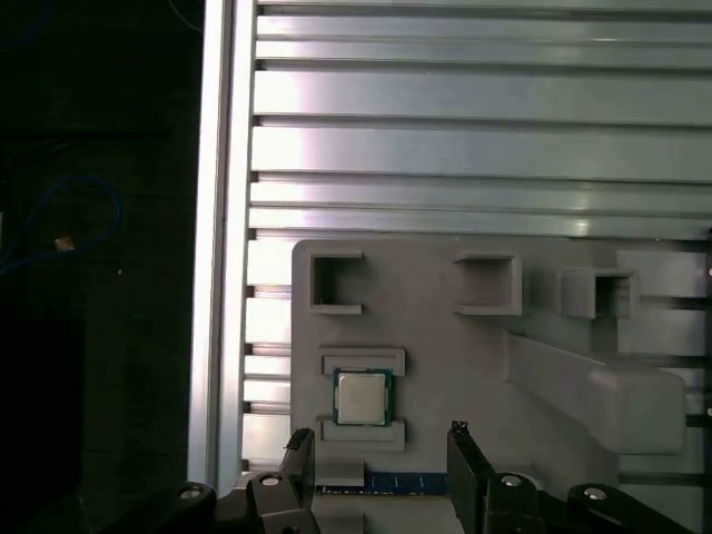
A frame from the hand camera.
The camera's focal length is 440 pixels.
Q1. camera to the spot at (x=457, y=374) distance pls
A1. About 29.3 centimeters.

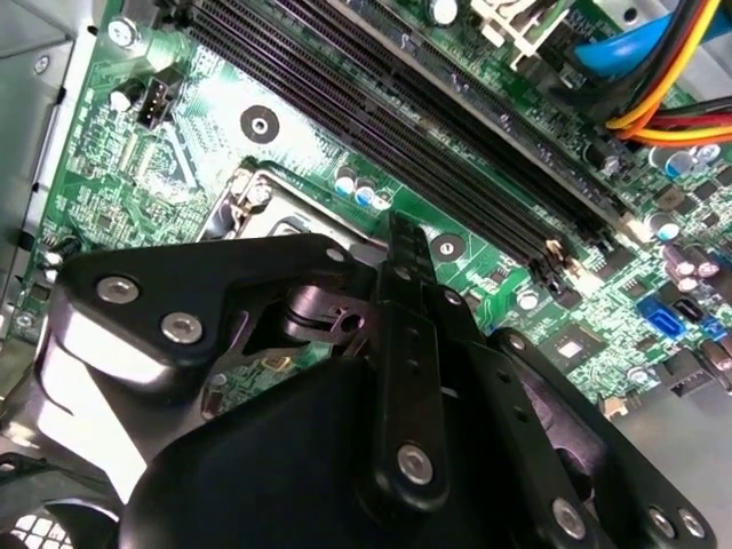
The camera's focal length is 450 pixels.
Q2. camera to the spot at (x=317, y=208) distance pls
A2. About 15.3 centimeters.

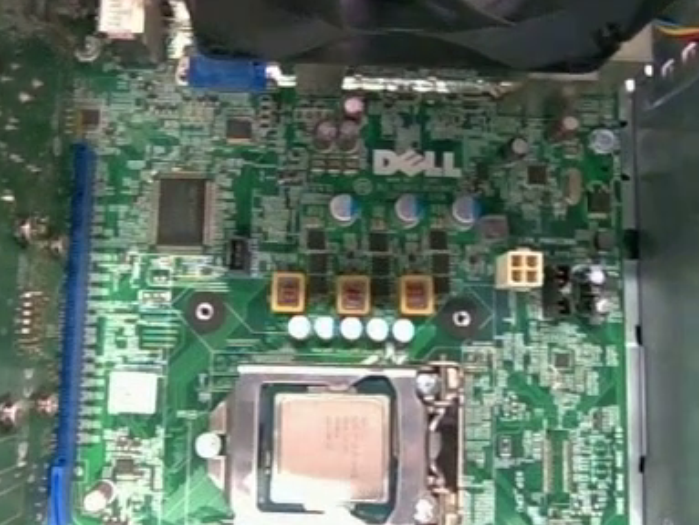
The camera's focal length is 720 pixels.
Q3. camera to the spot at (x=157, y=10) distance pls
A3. About 20.6 centimeters.

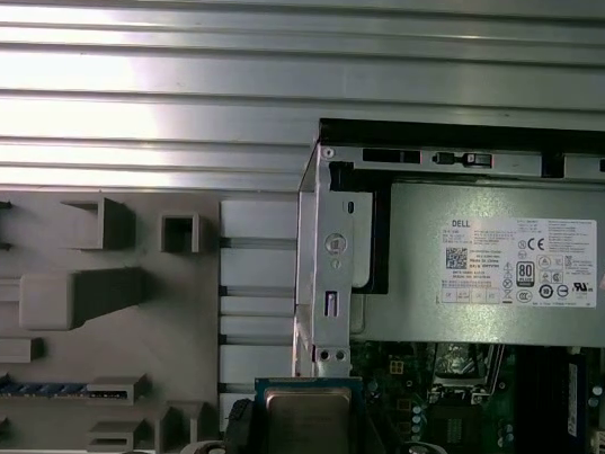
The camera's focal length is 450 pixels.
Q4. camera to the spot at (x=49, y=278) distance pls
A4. About 21.6 centimeters.

